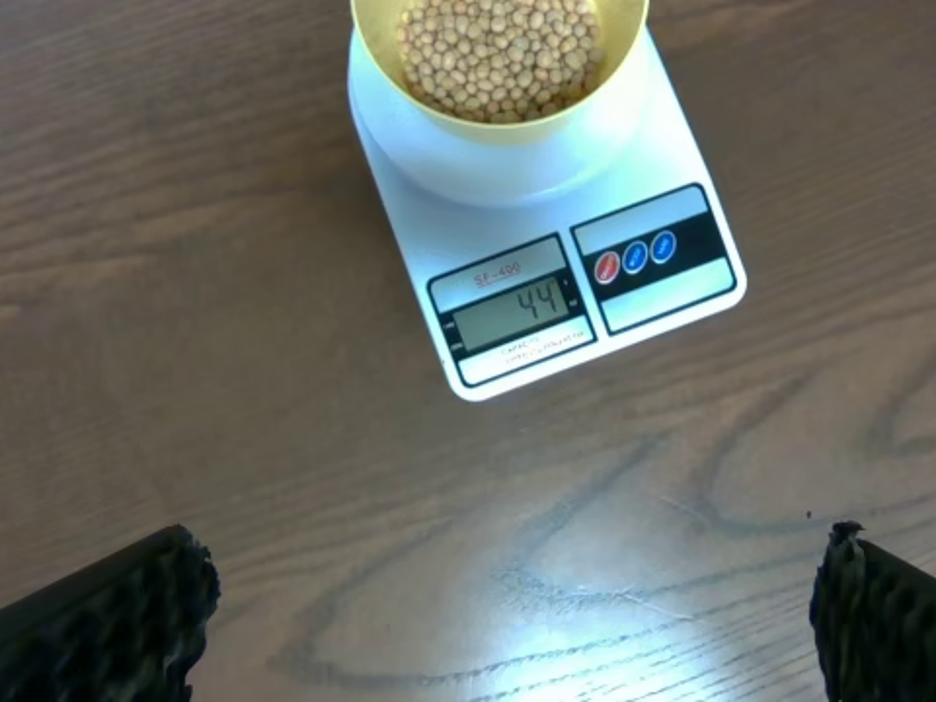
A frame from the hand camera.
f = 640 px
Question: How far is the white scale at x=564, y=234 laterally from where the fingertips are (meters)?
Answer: right: 0.02 m

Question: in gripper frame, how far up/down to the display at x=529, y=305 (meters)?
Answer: down: 0.04 m

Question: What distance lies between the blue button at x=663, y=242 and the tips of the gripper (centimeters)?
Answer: about 24 cm

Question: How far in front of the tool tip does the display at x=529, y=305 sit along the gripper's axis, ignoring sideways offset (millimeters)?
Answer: about 211 mm

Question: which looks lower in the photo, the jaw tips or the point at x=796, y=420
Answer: the jaw tips

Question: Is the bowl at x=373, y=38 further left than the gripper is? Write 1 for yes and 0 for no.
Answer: 1

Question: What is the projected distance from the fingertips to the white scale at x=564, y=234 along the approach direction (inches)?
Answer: about 9 in

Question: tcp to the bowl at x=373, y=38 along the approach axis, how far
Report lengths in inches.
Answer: about 9 in

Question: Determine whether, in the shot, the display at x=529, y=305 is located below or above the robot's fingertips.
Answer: above

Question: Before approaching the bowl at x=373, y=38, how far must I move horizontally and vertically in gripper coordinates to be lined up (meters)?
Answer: left: 0.06 m, up: 0.07 m

